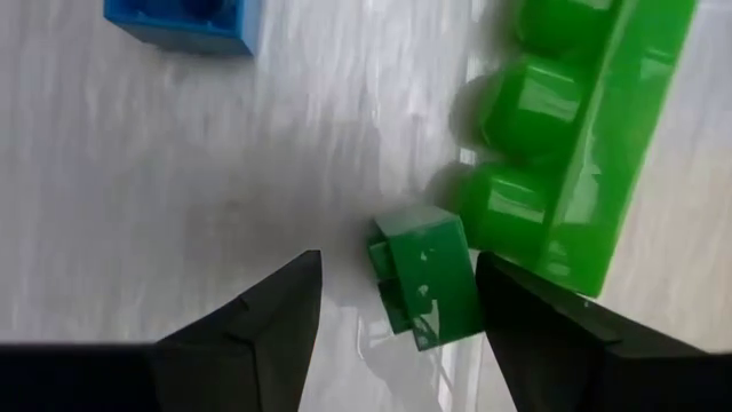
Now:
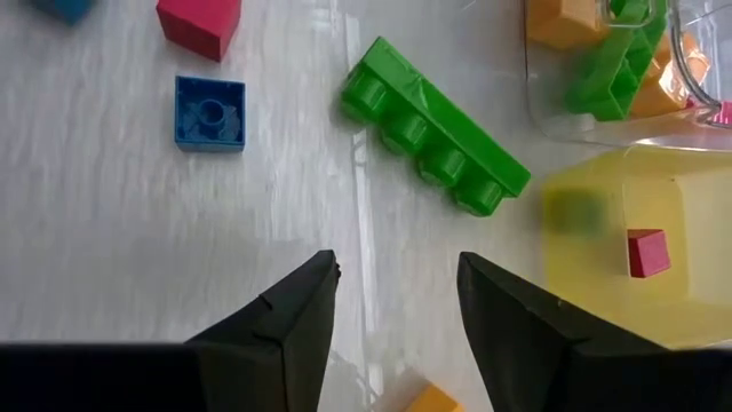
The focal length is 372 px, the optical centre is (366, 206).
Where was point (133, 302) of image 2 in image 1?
[75, 287]
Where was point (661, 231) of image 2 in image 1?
out of view
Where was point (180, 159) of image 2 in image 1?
[150, 63]
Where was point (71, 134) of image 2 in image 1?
out of view
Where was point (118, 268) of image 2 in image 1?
[53, 232]
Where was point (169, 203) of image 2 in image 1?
[131, 136]
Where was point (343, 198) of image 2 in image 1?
[430, 158]
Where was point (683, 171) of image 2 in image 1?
out of view
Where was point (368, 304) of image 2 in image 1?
hidden
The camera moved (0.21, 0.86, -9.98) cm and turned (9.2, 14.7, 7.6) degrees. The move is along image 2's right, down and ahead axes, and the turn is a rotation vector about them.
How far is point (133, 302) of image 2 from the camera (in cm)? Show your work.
In image 1: (75, 287)
Lens distortion: small
Without the rotation = (75, 287) rotated by (-9.2, -14.7, -7.6) degrees = (-130, 451)
Disparity in x = -130 - 133 = -263 px
Pixels from centre = -130 - 366 = -496 px
Depth = (focal length * move right - pixels from centre * move ahead) / disparity = (372 * 0.21 - (-496) * (-9.98)) / (-263) = (78.12 - 4950.08) / (-263) = -4871.96 / (-263) = 18.5 cm
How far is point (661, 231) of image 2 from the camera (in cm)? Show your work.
In image 1: out of view, so can't triangulate
Estimated depth ≈ 27.6 cm
